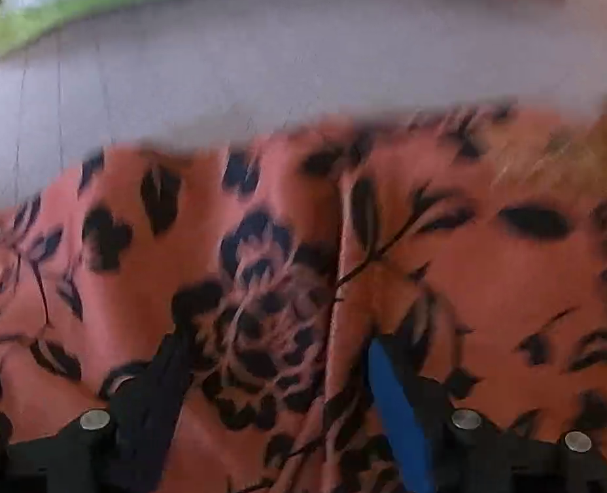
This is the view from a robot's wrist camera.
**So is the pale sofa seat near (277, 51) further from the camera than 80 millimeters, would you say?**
Yep

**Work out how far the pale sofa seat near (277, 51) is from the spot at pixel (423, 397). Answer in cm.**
That's roughly 15.6 centimeters.

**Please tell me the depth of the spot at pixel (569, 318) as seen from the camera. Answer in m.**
About 0.100 meters.

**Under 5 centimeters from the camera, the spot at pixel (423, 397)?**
Nope

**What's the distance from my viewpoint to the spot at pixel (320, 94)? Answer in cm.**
Its depth is about 15.3 centimeters.

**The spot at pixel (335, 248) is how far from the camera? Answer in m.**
Maybe 0.113 meters.

